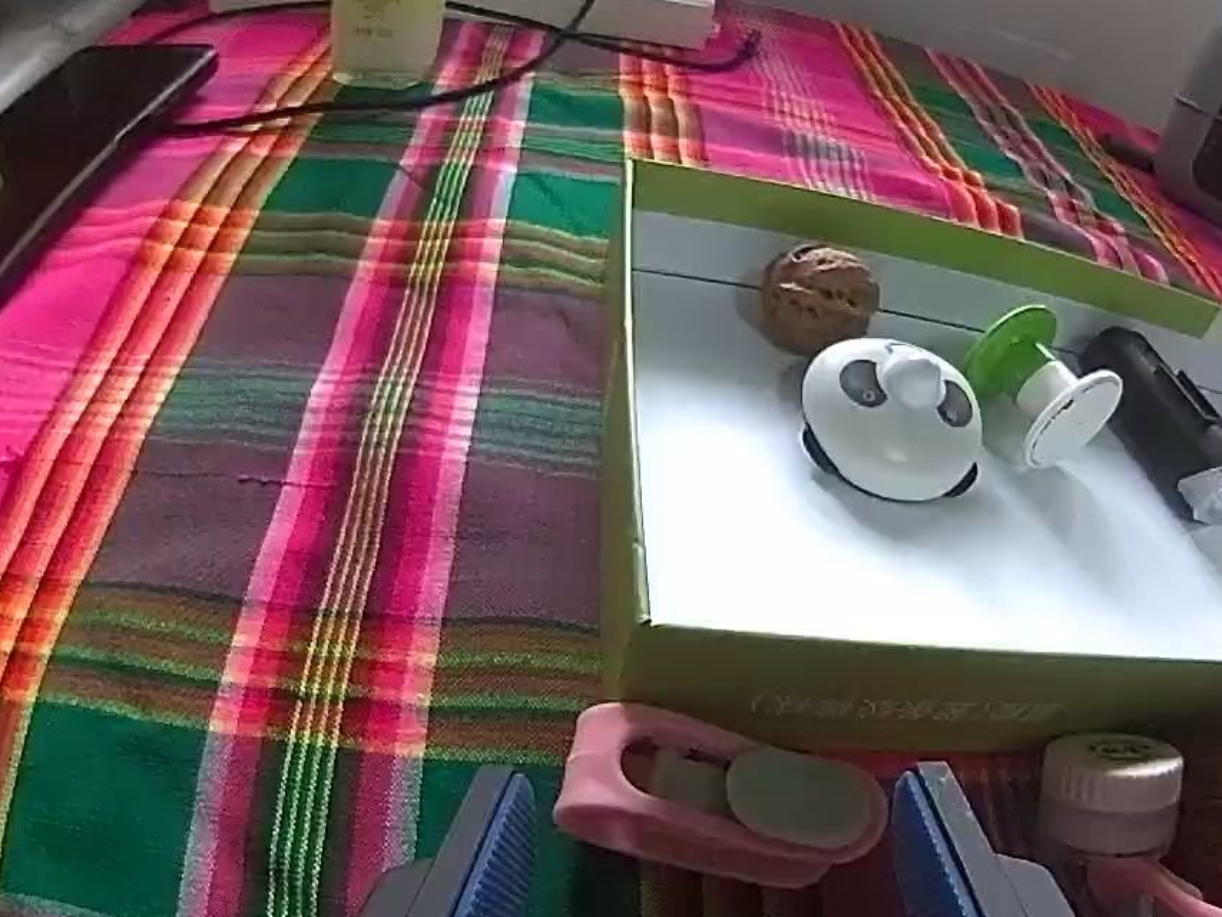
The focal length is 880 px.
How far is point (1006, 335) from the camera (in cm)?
21.5
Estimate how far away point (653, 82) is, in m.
0.330
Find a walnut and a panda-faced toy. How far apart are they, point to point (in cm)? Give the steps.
Walnut: at (818, 288), depth ~ 21.2 cm
Panda-faced toy: at (891, 417), depth ~ 19.6 cm
Difference across the image ~ 3.8 cm
Depth difference = 21.2 - 19.6 = 1.6 cm
Distance = sqrt(difference across the image**2 + depth difference**2) = sqrt(3.8**2 + 1.6**2) = 4.1 cm
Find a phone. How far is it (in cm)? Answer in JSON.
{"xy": [25, 174], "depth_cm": 19.6}
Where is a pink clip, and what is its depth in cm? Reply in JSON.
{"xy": [712, 805], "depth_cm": 12.8}
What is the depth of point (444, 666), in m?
0.151
